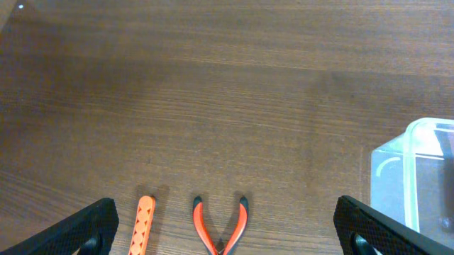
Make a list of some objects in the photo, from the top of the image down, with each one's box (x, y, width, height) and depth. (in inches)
- clear plastic container: [371, 118, 83, 131], 8.4 in
- red-handled pliers: [193, 196, 55, 59], 11.6 in
- orange stick: [128, 196, 27, 59], 11.9 in

